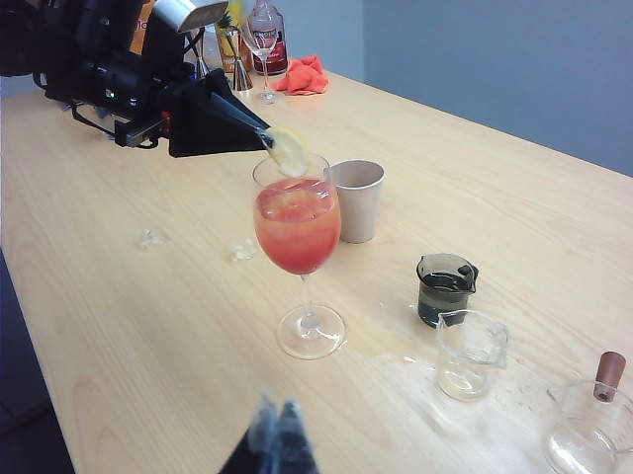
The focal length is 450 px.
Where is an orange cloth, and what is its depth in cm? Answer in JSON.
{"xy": [304, 79], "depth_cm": 104.9}
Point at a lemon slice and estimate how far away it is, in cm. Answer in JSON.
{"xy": [289, 152], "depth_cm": 38.7}
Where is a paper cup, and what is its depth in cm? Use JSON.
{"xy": [357, 178], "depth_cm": 60.8}
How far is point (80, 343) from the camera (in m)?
0.502
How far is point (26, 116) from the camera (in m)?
1.070
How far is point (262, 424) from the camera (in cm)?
8.7
